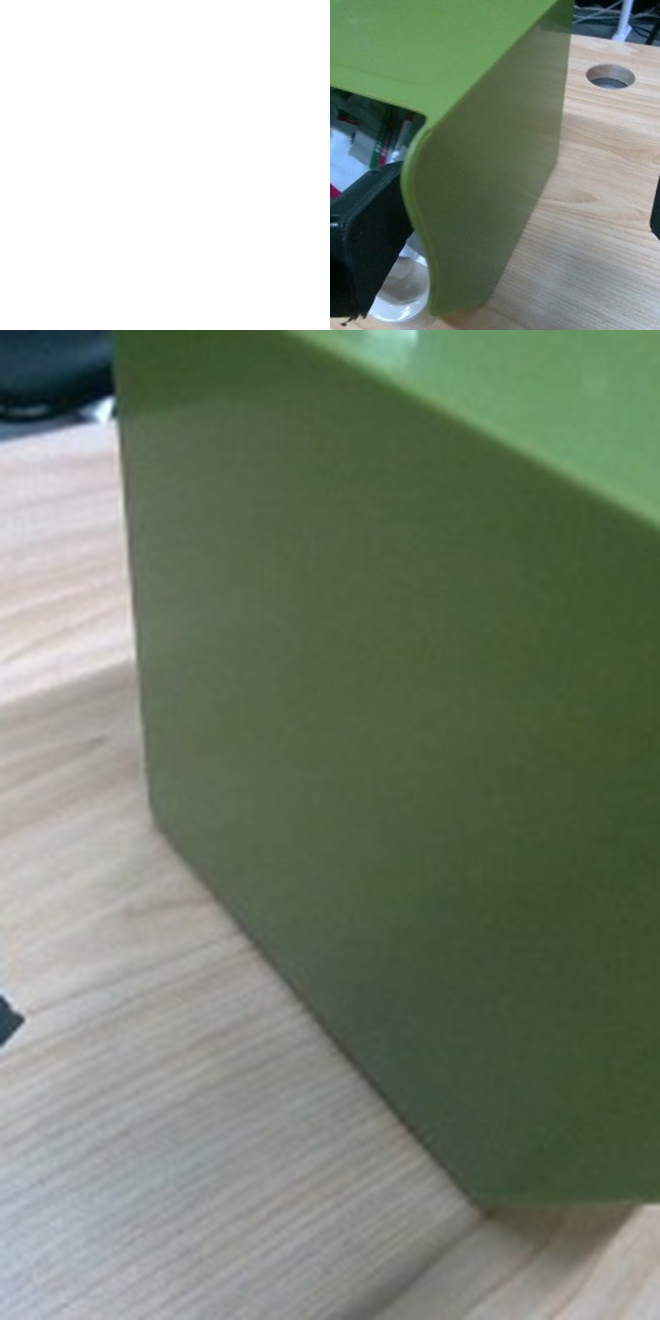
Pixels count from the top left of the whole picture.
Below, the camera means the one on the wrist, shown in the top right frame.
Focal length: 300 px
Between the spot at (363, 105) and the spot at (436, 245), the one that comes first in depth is the spot at (436, 245).
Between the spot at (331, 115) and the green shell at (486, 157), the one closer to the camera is the green shell at (486, 157).
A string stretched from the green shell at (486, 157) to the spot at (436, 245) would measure three centimetres.
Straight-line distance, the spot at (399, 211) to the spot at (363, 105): ten centimetres.
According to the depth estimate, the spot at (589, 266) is eighteen centimetres from the camera.
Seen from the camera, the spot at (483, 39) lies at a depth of ten centimetres.
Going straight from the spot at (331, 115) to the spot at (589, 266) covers seventeen centimetres.
